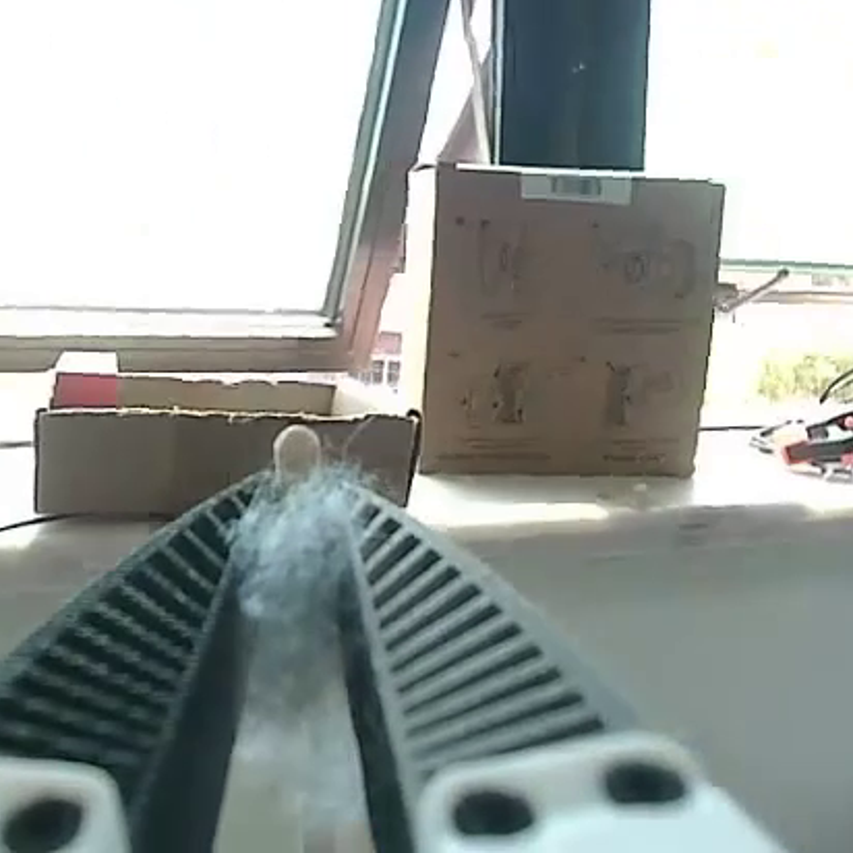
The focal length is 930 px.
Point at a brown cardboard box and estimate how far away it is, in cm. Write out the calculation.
Location: (560, 284)
Edge pixels: (551, 473), (567, 173)
Span in pixels = √((567 − 551)² + (473 − 173)²) = 300 px
Physical span ≈ 18.3 cm
Distance = focal length × physical span ÷ span in pixels = 930 × 18.3 ÷ 300 = 56.7 cm
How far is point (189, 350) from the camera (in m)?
0.856
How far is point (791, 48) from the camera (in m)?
1.029
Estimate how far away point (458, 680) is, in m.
0.095
